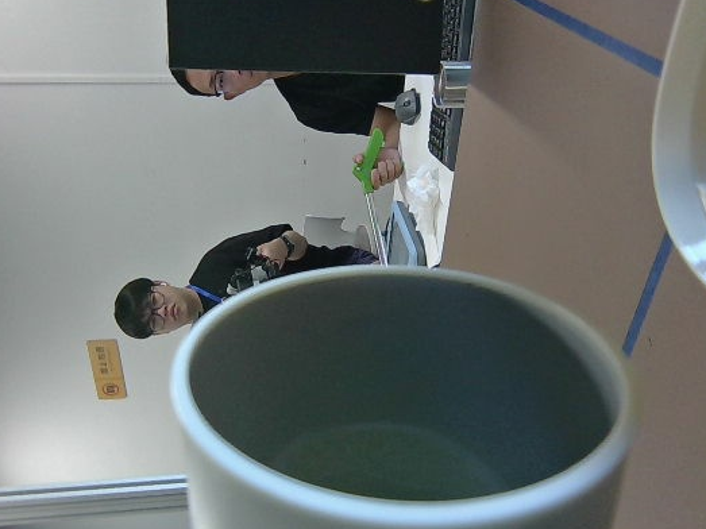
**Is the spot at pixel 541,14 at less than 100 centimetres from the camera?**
Yes

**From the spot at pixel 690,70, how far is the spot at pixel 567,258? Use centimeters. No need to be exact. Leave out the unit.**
36

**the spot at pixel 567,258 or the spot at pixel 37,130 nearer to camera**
spot at pixel 567,258

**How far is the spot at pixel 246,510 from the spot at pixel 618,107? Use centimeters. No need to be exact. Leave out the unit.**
43

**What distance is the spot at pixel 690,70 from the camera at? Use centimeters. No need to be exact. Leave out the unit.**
18

